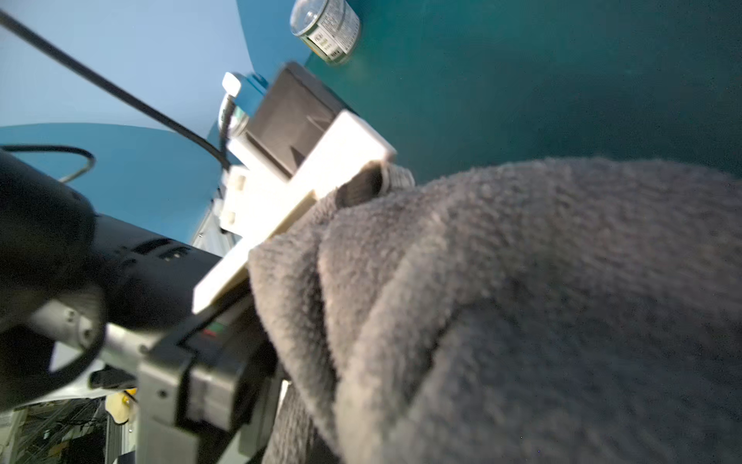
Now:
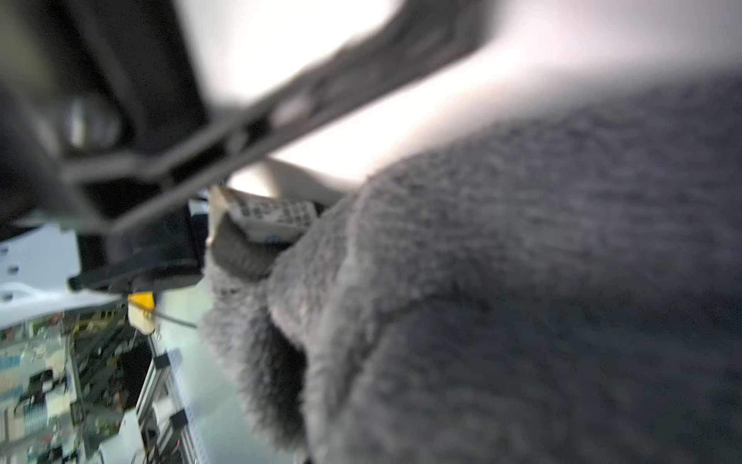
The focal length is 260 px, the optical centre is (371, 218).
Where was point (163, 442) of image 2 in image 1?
out of view
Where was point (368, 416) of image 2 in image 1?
moved
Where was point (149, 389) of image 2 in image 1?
out of view
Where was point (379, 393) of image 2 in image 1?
moved
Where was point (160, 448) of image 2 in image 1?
out of view
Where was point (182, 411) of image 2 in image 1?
out of view
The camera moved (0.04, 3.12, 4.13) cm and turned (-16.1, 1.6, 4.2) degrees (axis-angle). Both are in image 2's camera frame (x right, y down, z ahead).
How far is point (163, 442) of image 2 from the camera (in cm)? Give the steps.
In image 1: out of view, so can't triangulate
Depth ≈ 54.1 cm
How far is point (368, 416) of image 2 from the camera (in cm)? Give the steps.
In image 1: it moved, so can't triangulate
Depth ≈ 4.1 cm
